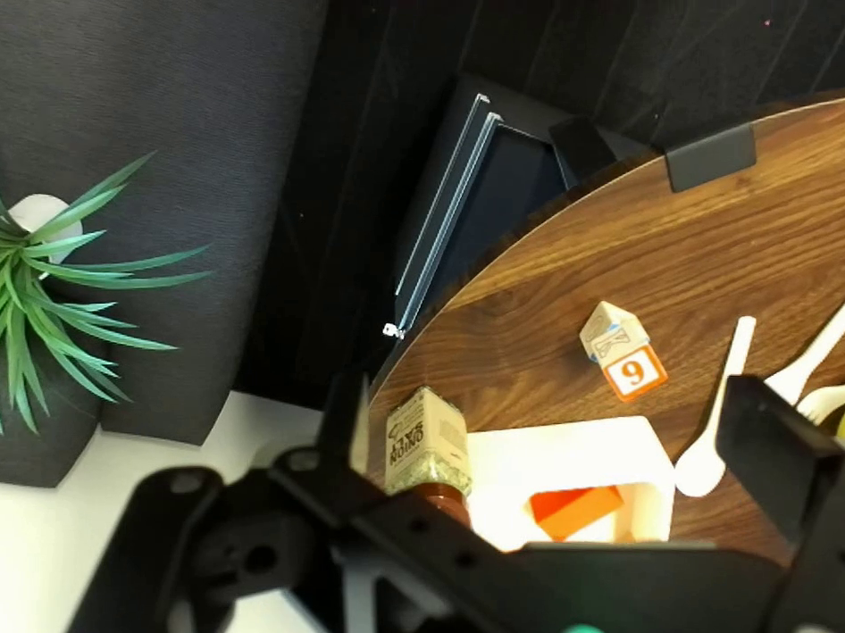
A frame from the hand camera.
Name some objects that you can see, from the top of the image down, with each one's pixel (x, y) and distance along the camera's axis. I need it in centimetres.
- wooden number block: [640, 371]; 40.2 cm
- spice jar: [427, 453]; 40.8 cm
- white plastic tray: [509, 467]; 44.1 cm
- orange block: [561, 514]; 47.4 cm

